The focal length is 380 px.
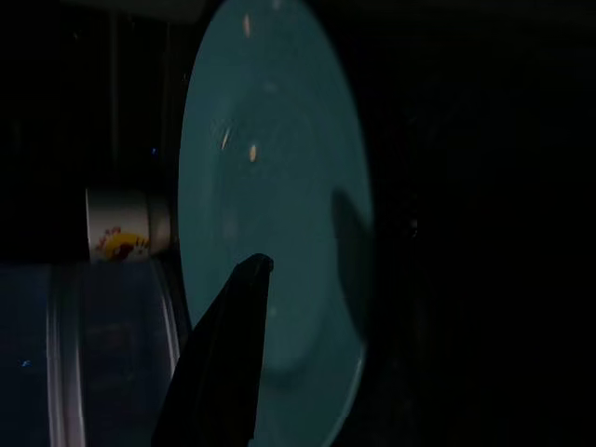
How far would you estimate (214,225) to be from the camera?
0.768 ft

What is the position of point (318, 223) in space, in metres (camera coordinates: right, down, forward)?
(0.006, 0.001, 0.140)

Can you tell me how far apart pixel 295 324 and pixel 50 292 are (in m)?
0.295

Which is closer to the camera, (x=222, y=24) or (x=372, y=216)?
(x=372, y=216)

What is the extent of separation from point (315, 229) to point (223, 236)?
0.097 meters

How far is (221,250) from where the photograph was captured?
0.747ft

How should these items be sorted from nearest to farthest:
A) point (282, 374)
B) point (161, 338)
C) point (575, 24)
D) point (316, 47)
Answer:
point (575, 24), point (316, 47), point (282, 374), point (161, 338)

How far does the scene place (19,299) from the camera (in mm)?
345

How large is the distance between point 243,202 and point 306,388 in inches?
3.92

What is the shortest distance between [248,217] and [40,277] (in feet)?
0.956

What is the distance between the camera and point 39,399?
0.326 meters

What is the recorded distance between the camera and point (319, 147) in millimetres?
129

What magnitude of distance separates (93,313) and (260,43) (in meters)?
0.311

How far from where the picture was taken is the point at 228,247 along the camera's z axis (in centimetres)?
22.0

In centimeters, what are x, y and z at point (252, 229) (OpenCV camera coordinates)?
(-2.4, 0.4, 19.5)

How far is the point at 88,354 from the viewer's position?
338 millimetres

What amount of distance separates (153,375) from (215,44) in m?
0.309

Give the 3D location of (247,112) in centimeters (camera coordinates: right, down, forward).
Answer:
(-2.6, -5.4, 18.6)

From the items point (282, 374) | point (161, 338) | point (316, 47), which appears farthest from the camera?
point (161, 338)

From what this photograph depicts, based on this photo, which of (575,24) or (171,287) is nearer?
(575,24)

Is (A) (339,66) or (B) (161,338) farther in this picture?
(B) (161,338)

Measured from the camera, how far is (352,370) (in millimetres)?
103

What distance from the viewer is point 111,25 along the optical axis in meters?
0.380
